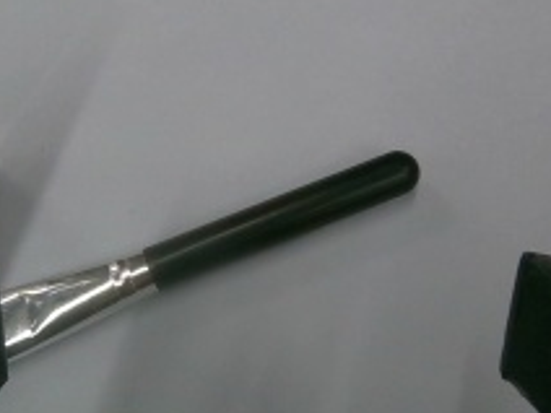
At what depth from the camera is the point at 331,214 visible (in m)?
0.148

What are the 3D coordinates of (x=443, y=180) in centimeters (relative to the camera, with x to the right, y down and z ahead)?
(4.4, -0.7, 16.1)

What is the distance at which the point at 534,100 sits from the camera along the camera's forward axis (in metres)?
0.170

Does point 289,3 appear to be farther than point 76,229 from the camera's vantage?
Yes

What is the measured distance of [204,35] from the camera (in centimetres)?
17.3

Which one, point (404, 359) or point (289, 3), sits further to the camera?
point (289, 3)

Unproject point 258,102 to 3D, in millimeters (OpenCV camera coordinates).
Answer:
(-6, -30, 166)

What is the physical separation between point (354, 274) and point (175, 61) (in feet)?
0.268

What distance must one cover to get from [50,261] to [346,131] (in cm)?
9.0

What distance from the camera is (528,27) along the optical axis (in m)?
0.178

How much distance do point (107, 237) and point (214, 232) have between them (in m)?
0.031

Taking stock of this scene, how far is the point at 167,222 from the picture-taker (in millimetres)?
154

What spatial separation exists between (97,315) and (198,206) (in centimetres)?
4.0

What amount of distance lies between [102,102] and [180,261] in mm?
57

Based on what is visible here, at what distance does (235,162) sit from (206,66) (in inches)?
1.26

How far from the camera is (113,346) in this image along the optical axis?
142mm

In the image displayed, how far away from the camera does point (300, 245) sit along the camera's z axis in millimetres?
153

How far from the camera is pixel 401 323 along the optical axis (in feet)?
0.485

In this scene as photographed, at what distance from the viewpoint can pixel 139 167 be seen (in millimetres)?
158

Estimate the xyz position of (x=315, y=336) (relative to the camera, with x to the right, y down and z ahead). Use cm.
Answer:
(1.0, 3.3, 14.6)

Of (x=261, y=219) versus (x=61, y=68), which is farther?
(x=61, y=68)
